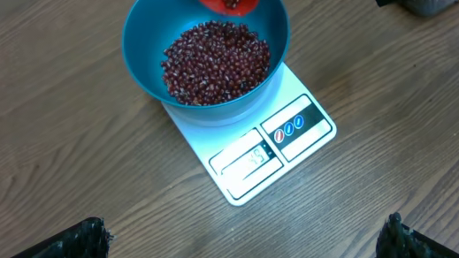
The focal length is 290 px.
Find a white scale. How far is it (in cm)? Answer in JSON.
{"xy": [250, 146], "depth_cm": 33.1}
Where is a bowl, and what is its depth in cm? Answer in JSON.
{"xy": [168, 11], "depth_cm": 33.1}
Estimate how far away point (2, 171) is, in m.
0.358
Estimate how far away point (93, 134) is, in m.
0.367
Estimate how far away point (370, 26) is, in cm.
39.5
